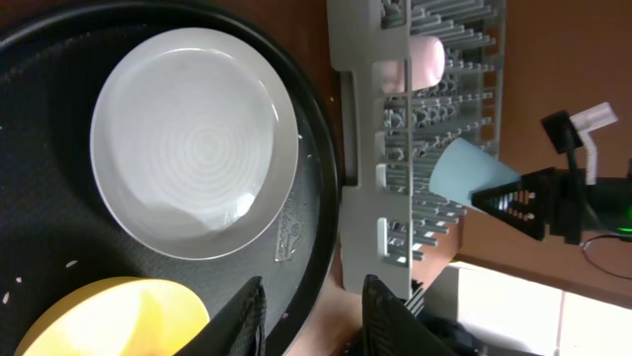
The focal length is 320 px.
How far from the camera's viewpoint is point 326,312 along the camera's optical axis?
17.72 inches

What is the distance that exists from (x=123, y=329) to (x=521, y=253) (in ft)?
3.070

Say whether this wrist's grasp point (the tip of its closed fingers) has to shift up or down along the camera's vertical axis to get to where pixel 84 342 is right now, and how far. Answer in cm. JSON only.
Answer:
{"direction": "down", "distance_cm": 8.0}

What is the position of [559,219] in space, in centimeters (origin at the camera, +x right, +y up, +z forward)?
(23.9, -4.0, 31.3)

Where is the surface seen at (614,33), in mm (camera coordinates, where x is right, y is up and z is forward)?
(580, 283, 620)

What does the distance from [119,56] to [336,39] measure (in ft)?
0.812

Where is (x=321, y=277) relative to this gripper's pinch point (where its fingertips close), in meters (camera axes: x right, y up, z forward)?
(0.007, -0.090, 0.306)

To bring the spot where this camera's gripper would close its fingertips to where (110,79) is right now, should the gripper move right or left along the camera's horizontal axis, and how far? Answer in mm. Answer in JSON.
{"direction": "left", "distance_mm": 132}

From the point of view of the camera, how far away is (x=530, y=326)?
2.290 meters

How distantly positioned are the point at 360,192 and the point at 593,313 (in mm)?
2532

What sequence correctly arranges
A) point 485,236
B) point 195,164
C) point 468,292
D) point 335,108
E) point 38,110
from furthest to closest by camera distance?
point 468,292, point 485,236, point 335,108, point 195,164, point 38,110

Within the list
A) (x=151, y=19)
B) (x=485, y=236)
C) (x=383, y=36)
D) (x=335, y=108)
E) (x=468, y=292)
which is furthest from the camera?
(x=468, y=292)

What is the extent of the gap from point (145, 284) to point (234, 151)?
0.449 feet

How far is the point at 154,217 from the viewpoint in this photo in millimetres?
249

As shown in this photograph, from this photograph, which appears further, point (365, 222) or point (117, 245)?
point (365, 222)

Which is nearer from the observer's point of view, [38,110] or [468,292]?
[38,110]

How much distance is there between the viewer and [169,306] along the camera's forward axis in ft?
0.816

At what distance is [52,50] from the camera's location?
0.195 m

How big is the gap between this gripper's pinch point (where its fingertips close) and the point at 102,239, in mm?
201

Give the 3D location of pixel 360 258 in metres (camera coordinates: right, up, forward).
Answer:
(0.061, -0.111, 0.445)

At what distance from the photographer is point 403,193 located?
0.391 m

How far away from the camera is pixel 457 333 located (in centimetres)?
245.8

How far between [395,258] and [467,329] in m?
2.685

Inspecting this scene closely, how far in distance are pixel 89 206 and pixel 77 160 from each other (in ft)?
0.105

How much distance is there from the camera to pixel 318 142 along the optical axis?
0.388m

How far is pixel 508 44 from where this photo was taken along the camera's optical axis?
72.5cm

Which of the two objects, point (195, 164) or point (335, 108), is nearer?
point (195, 164)
